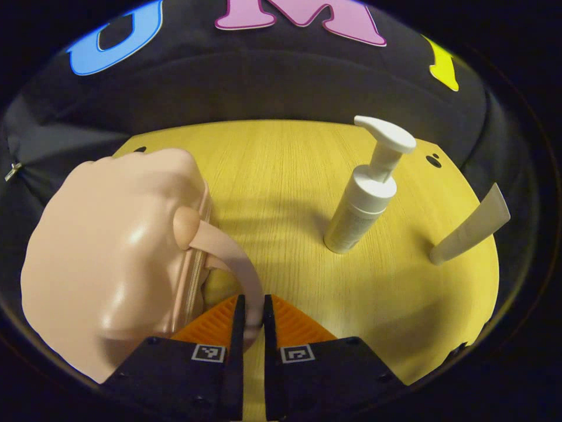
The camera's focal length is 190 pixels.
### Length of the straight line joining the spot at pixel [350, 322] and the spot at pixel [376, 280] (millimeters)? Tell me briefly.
72 millimetres or so.

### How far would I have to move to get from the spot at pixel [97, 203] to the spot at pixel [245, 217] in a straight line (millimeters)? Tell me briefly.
Roughly 204 millimetres.

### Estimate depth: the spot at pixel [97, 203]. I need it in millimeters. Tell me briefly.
It's roughly 97 millimetres from the lens.

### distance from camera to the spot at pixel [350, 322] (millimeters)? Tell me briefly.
180 millimetres, roughly.

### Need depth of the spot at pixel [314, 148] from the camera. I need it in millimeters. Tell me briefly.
The spot at pixel [314, 148] sits about 387 millimetres away.

